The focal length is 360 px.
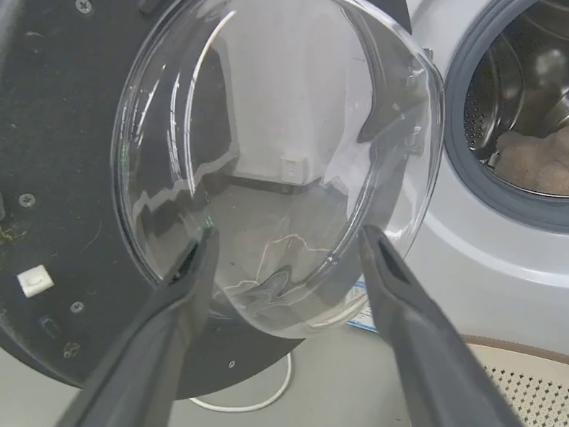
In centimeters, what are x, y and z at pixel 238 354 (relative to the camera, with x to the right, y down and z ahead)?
(-4.7, 14.3, 35.6)

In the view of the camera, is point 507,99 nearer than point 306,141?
No

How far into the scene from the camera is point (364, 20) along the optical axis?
0.862ft

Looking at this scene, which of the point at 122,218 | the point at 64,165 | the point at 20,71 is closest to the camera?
the point at 20,71

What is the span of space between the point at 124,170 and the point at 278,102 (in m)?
0.12

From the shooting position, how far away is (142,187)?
0.23m

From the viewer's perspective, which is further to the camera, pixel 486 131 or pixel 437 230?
pixel 486 131

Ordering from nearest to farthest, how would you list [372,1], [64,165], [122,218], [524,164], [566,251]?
[64,165]
[122,218]
[372,1]
[566,251]
[524,164]

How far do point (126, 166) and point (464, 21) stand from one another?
428 mm

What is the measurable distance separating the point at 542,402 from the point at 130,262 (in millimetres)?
629

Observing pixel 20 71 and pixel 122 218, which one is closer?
pixel 20 71

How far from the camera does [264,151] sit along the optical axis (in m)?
0.26

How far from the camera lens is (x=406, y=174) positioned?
0.31m

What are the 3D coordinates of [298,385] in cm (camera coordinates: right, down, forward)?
(2.7, 32.5, 66.0)

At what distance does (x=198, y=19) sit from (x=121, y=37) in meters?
0.05

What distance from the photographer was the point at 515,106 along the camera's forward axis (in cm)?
74.2

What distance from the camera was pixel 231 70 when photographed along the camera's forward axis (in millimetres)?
232

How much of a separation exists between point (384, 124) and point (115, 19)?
0.21 metres

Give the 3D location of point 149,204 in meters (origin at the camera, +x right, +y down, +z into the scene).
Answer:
(-0.087, -0.006, 0.230)

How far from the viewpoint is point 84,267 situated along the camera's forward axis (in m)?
0.23

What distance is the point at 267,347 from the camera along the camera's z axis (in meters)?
0.38

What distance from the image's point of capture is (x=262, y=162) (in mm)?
261

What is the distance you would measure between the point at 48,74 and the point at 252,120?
0.397 feet
